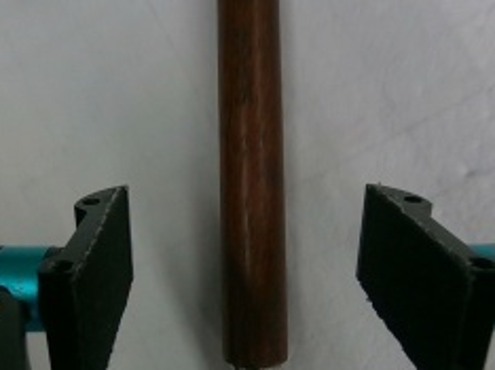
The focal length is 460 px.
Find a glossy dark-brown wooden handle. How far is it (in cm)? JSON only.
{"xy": [252, 231], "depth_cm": 12.1}
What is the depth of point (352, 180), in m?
0.131
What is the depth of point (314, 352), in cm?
12.8
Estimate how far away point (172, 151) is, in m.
0.142
